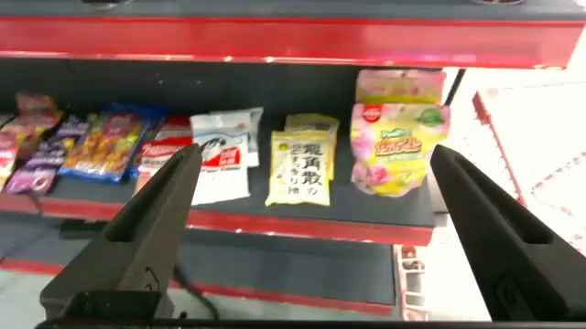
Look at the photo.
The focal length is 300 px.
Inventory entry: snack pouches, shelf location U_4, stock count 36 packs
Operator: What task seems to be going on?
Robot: Picking or stocking packets on a shelf
Operator: Tell me the distance from the viewpoint to pixel (424,286).
Robot: approx. 103 cm
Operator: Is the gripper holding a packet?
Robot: No, there is nothing between the gripper's fingers.
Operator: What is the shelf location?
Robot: The shelf location is U_4.
Operator: Is it pixel (38,164) or pixel (216,256) that's farther from the camera?
Robot: pixel (216,256)
Operator: Tell me whether the pink pouch at pixel (401,145) is closer to the camera than the yellow packet at pixel (300,168).
Robot: yes
Operator: Which one is more in the foreground, pixel (329,105) or pixel (408,27)?
Robot: pixel (408,27)
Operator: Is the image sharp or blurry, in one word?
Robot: Blurry
